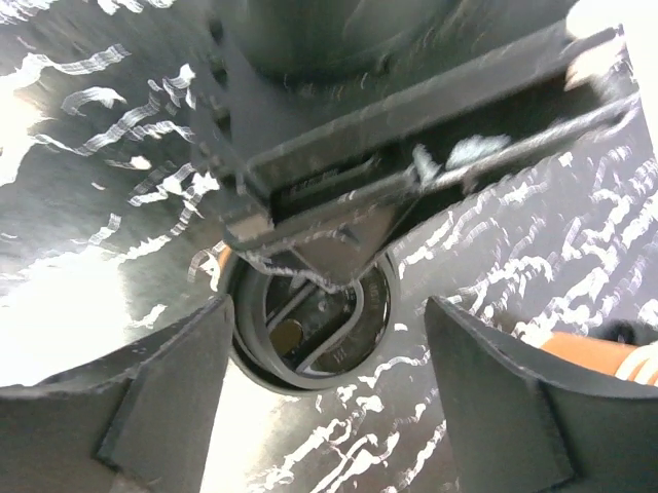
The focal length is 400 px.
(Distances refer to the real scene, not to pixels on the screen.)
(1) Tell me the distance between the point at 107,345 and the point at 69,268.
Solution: 49 millimetres.
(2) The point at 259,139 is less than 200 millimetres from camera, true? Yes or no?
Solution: Yes.
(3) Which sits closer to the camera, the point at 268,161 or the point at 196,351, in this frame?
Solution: The point at 268,161.
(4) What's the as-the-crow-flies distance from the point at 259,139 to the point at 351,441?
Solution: 283 millimetres.
